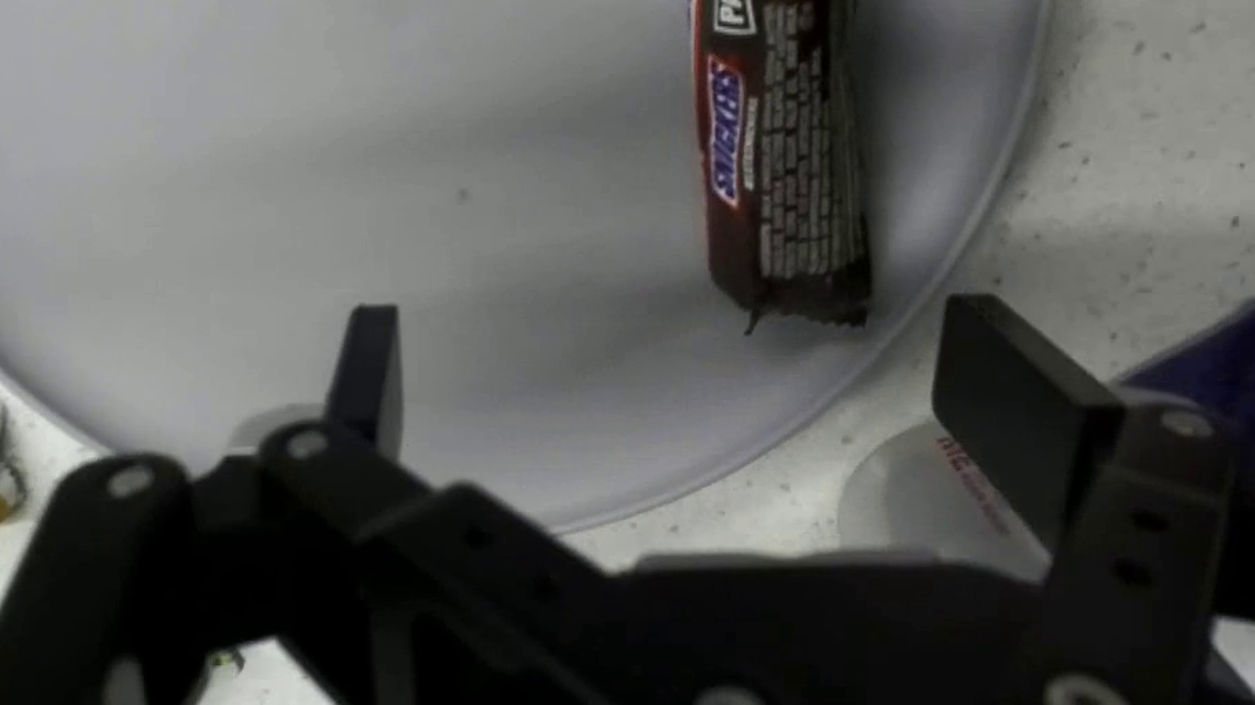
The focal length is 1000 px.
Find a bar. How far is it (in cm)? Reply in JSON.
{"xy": [774, 47], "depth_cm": 19.1}
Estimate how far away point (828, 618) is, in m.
0.091
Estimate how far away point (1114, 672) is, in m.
0.074
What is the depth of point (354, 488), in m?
0.108
